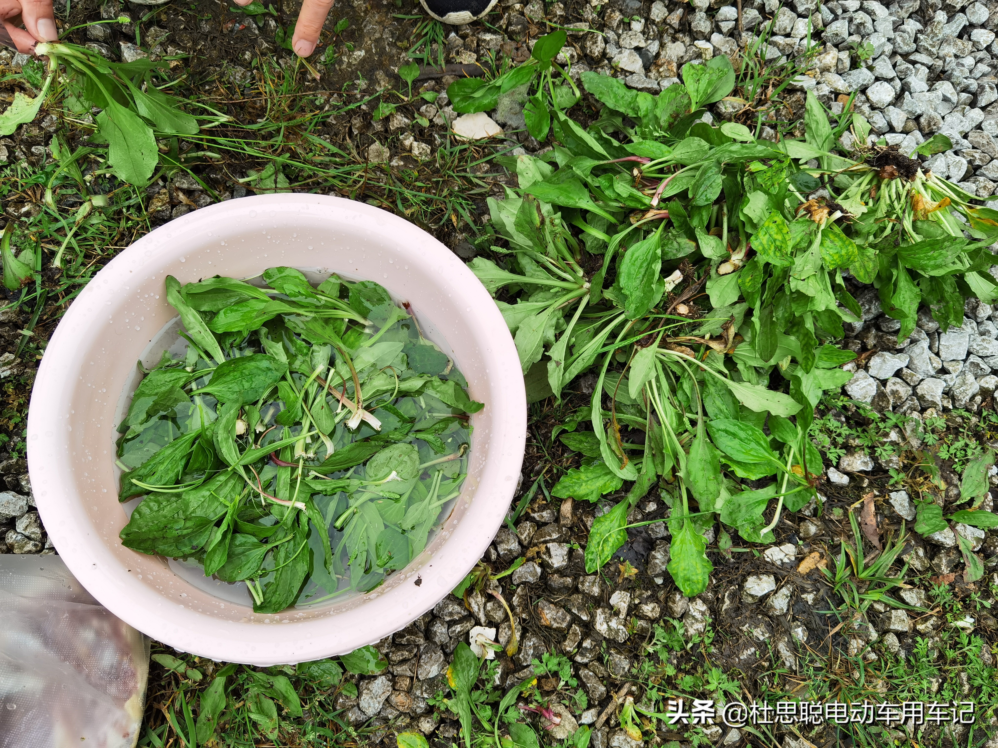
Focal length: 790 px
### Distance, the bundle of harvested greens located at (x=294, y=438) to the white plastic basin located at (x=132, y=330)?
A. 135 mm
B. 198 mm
A.

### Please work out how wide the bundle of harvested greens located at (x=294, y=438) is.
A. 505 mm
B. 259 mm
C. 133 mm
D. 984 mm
B.

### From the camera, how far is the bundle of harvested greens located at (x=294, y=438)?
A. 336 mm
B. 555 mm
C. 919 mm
B.

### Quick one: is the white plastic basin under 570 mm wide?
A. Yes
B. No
A.

